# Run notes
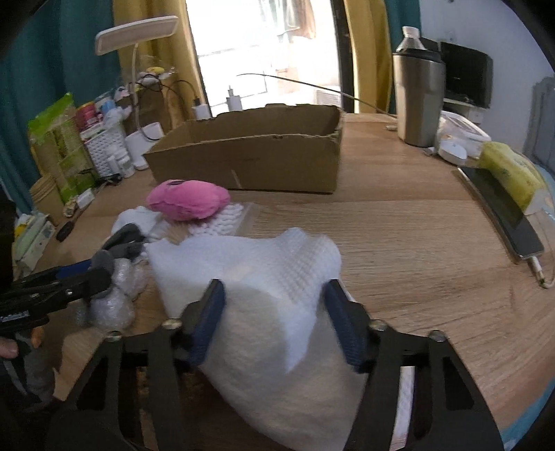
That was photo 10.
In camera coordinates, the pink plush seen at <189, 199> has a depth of 152 millimetres.
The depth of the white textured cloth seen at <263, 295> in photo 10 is 115 millimetres.
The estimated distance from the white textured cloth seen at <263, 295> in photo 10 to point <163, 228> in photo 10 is 120 millimetres.
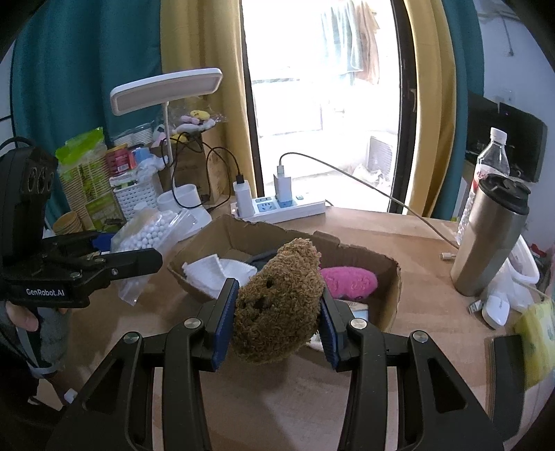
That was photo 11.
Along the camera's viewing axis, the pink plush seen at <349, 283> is 217 millimetres out.
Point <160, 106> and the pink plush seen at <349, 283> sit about 662 millimetres from each other.
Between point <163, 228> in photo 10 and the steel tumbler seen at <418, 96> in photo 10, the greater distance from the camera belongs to the steel tumbler seen at <418, 96> in photo 10.
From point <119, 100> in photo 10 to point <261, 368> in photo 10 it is 594 millimetres.
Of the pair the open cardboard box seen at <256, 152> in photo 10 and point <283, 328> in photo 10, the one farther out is the open cardboard box seen at <256, 152> in photo 10.
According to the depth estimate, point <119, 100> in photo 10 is 352 millimetres from the camera.
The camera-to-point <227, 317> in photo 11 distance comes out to 88 millimetres.
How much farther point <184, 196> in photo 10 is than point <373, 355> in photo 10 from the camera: 92 millimetres.
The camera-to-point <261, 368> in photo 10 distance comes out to 89 millimetres.
